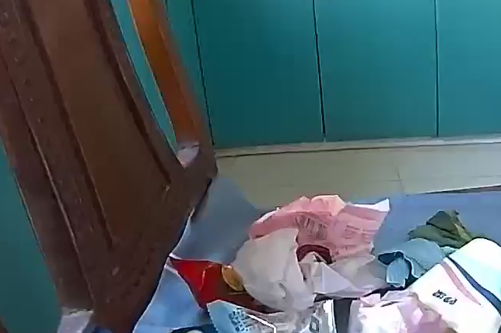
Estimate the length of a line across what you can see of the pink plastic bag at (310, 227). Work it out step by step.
Physical size ≈ 10.5 cm
Opposite edges: (251, 226), (377, 229)
Size in the image = sqrt((377 - 251)^2 + (229 - 226)^2) = 126 px
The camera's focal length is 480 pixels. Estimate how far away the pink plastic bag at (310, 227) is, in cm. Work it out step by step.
Distance = focal length * physical size / size in the image = 480 * 10.5 / 126 = 40.0 cm
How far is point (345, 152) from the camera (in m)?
1.781
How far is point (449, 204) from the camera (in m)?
0.528
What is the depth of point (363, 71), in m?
1.664
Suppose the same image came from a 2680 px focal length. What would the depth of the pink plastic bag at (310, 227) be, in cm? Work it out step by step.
Distance = focal length * physical size / size in the image = 2680 * 10.5 / 126 = 223.3 cm
